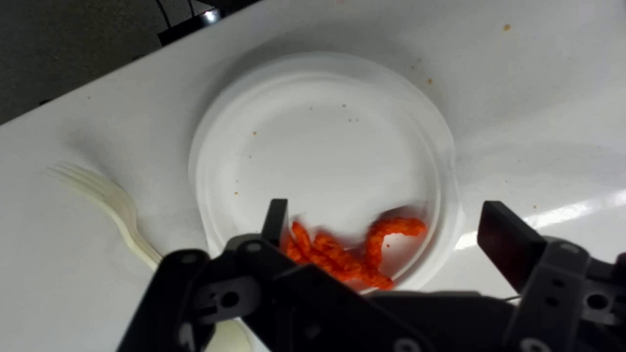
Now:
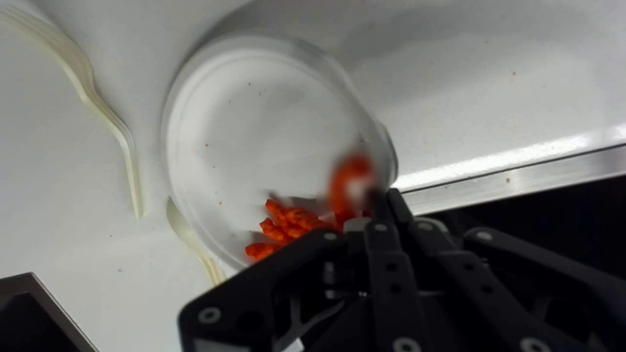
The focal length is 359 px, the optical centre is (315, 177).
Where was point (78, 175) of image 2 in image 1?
[111, 306]
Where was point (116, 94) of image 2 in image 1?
[157, 231]
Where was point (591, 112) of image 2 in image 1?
[612, 238]
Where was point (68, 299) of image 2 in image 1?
out of view
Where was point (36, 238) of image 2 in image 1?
out of view
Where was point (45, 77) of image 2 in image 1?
[90, 218]
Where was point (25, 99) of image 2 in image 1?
[67, 237]
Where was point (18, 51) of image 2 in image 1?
[67, 197]
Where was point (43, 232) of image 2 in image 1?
out of view
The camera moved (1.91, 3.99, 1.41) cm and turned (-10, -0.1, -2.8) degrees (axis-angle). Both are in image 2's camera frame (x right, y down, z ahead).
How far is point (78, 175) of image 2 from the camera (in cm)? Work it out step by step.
Match in image 1: (111, 306)
Lens distortion: small
With the camera's turn undone = (111, 306) rotated by (10, 0.1, 2.8) degrees = (116, 229)
Shift in y = 229 - 175 = 54 px
Pixels from centre = 229 - 177 = 52 px
Depth = (focal length * move down - pixels from centre * move ahead) / shift = (359 * 3.99 - 52 * 1.41) / 54 = (1432.41 - 73.32) / 54 = 1359.09 / 54 = 25.2 cm
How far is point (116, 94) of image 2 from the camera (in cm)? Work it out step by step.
Match in image 1: (157, 231)
Lens distortion: small
With the camera's turn undone = (157, 231) rotated by (10, 0.1, 2.8) degrees = (158, 160)
Shift in y = 160 - 94 = 66 px
Pixels from centre = 160 - 177 = -17 px
Depth = (focal length * move down - pixels from centre * move ahead) / shift = (359 * 3.99 - (-17) * 1.41) / 66 = (1432.41 - (-23.97)) / 66 = 1456.38 / 66 = 22.1 cm
